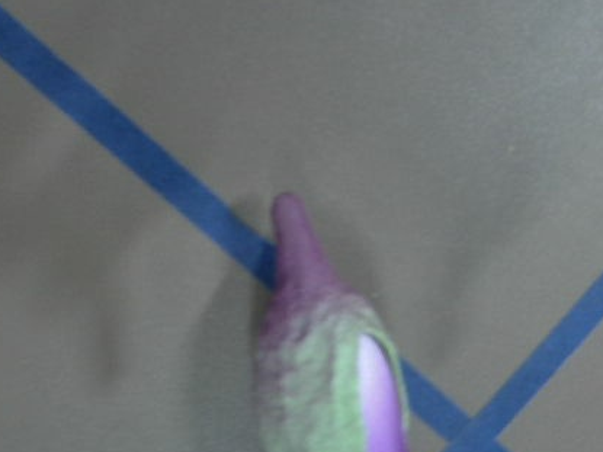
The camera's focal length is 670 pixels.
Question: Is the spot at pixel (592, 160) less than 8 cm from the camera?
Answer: No

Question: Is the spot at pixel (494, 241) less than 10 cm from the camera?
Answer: No

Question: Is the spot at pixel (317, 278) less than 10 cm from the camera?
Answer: No

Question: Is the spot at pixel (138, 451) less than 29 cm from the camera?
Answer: Yes

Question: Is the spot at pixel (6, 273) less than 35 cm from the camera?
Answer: Yes

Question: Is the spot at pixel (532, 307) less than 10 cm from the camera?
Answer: No

